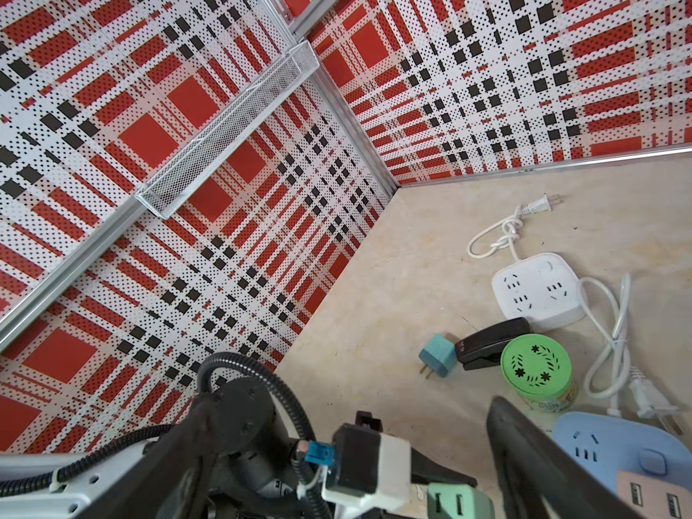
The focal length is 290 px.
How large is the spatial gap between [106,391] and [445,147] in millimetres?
865

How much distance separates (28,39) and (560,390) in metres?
0.850

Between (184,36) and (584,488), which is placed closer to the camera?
(584,488)

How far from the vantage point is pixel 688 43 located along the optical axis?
14.57 inches

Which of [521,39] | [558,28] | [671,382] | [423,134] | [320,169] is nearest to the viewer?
[671,382]

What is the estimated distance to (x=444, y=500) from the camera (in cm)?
23.7

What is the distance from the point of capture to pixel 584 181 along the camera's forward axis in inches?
19.20

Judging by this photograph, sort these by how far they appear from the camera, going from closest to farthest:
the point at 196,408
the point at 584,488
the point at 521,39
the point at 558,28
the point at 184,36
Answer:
the point at 584,488 → the point at 196,408 → the point at 558,28 → the point at 521,39 → the point at 184,36

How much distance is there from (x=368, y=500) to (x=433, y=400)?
273 mm

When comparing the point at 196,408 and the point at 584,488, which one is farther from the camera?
the point at 196,408

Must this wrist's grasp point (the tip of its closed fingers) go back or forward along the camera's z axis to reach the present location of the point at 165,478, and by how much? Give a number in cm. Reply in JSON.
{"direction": "back", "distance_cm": 2.2}

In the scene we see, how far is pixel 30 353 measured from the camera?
484 millimetres

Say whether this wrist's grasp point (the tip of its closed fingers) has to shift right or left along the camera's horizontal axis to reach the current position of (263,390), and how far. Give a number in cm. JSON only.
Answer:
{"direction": "left", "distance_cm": 6.4}

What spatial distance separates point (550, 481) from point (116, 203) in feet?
2.207

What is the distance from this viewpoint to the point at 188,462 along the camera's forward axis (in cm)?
8.3

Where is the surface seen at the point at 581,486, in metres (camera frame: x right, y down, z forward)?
(0.051, 0.046, 0.063)

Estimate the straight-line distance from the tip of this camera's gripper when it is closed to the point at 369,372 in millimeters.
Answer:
444

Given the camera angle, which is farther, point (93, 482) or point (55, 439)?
point (55, 439)

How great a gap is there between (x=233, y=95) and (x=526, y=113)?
0.602 m

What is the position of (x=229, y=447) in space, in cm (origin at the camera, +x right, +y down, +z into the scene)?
(-8.0, 12.0, 20.1)

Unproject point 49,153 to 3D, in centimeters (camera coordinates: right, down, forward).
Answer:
(-48.4, -16.2, 47.3)

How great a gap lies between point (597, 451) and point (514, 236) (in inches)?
11.59

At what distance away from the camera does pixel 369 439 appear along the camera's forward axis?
0.182 metres

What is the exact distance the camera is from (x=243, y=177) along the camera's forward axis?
0.660m

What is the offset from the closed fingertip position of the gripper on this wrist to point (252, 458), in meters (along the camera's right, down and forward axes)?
(-0.066, 0.083, 0.114)

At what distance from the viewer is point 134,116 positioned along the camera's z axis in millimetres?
533

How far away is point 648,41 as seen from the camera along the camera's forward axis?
389mm
